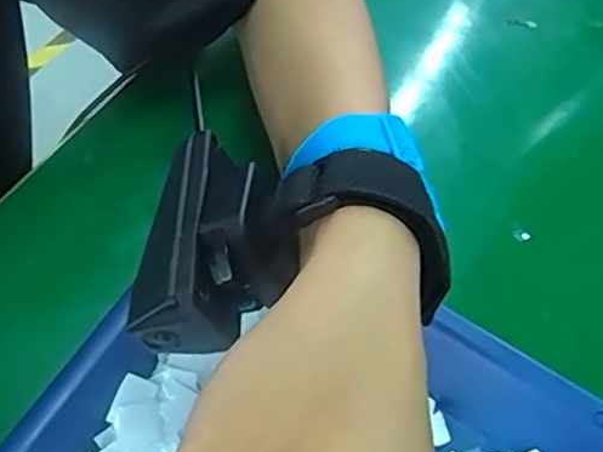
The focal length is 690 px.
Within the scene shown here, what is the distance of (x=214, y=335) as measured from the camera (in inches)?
8.02

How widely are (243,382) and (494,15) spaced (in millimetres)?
402

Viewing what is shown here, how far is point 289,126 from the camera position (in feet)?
0.891

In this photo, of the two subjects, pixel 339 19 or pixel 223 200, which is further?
pixel 339 19

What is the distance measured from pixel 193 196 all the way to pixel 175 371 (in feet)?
0.344

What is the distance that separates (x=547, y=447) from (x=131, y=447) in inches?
7.18

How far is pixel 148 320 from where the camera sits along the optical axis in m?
0.201

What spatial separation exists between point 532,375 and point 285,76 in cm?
17.1

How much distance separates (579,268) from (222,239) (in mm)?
265

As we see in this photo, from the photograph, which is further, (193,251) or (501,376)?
(501,376)

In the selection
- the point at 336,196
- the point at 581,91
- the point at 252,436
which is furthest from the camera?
the point at 581,91

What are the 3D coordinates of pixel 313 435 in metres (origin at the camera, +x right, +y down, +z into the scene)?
(0.003, 0.046, 0.152)

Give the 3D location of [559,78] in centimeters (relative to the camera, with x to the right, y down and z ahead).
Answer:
(17.7, -10.2, 47.3)

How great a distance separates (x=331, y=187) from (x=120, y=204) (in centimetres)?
17.4

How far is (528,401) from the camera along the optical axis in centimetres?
31.4

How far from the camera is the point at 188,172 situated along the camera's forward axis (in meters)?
0.224

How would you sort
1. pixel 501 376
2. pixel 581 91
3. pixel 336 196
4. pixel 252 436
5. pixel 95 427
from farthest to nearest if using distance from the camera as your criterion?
1. pixel 581 91
2. pixel 501 376
3. pixel 95 427
4. pixel 336 196
5. pixel 252 436

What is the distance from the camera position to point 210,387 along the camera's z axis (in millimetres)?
162

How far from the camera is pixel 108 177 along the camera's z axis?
1.129ft

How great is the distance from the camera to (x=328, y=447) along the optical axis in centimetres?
15.2

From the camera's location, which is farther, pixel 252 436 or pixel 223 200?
pixel 223 200

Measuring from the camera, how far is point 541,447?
31.5 centimetres

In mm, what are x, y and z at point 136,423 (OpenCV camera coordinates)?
(-66, 79, 278)
